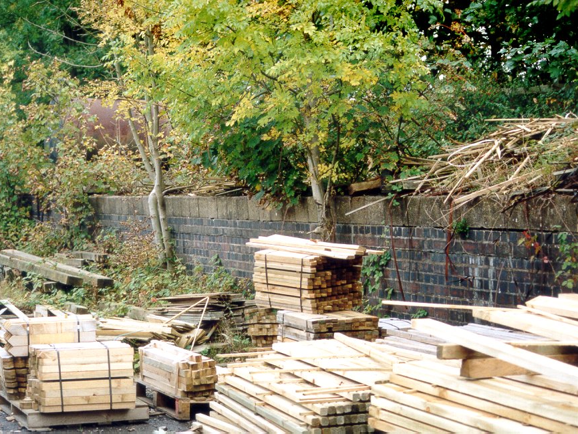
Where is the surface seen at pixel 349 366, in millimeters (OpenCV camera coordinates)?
(480, 1177, 6265)

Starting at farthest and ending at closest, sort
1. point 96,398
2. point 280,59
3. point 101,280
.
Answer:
1. point 101,280
2. point 280,59
3. point 96,398

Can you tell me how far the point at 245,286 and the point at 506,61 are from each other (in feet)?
17.4

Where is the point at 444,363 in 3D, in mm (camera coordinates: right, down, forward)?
(1029, 972, 5265)

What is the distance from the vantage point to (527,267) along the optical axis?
322 inches

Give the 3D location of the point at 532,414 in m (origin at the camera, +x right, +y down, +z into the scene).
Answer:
(1.31, 1.06, 4.27)

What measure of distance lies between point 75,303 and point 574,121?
8.55m

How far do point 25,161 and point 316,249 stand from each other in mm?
11977

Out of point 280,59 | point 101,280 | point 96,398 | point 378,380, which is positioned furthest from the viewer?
point 101,280

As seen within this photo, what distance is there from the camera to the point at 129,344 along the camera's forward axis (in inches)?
398

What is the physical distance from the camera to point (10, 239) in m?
19.5

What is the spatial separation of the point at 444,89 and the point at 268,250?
3810 mm

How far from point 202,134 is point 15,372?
4.26 meters

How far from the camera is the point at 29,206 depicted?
20.1 m

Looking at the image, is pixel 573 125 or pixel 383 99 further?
pixel 383 99

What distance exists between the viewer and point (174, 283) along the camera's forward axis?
1377cm

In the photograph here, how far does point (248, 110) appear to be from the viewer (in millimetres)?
10203

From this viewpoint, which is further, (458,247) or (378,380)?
(458,247)

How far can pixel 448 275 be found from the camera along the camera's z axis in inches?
358

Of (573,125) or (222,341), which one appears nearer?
(573,125)

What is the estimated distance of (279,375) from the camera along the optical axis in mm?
6398

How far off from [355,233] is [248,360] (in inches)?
142

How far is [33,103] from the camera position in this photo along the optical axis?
59.3 ft
